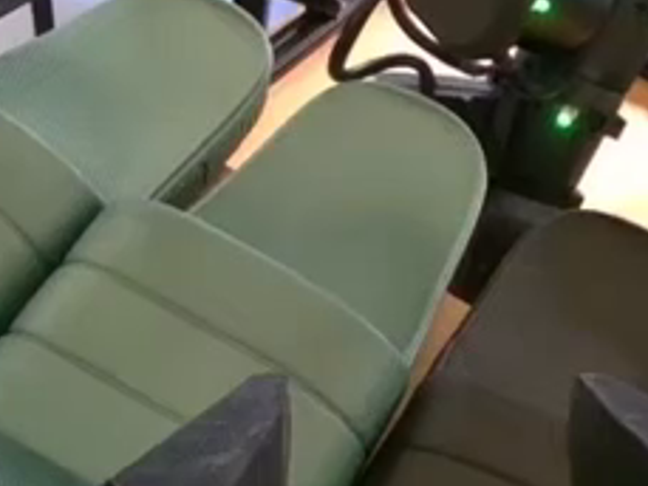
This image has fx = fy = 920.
How much distance lies between the green slides near (x=4, y=281) and point (x=332, y=125), point to point?
13 cm
Give me the range from the camera to point (x=459, y=94).
43 cm
Tell me if point (x=137, y=29) is beyond 10 cm from the camera. Write 1 for yes and 0 for no.
1
Estimate how far from the lens the green slides near (x=4, y=281) is.
22 cm
depth from camera for point (x=349, y=467)
21 cm
how far is it point (x=349, y=467) to point (x=448, y=142)
14 cm
